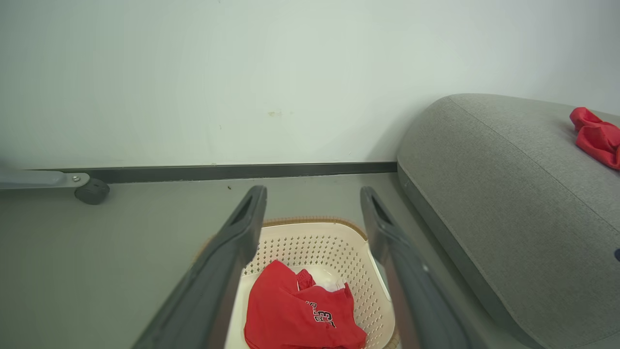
(1) For this image, determine the depth of the surface at (146, 179).
1: 83.6 centimeters
2: 58.2 centimeters
Solution: 2
(2) Compute the norm of the vector from the surface at (140, 308) to the surface at (294, 127).
1: 48.7 centimeters
2: 79.6 centimeters
Solution: 1
(3) Compute the depth difference, the surface at (549, 19) minus the surface at (140, 308).
1: 13.3 centimeters
2: 50.4 centimeters
3: 98.1 centimeters
4: 25.9 centimeters
Solution: 1
(4) What distance separates the surface at (549, 19) from the surface at (483, 189)?
1: 89.2 centimeters
2: 14.9 centimeters
3: 27.0 centimeters
4: 49.1 centimeters
Solution: 4
(5) In terms of distance to the camera, which is greater: the surface at (352, 270) or the surface at (294, 127)?
1: the surface at (294, 127)
2: the surface at (352, 270)
Solution: 1
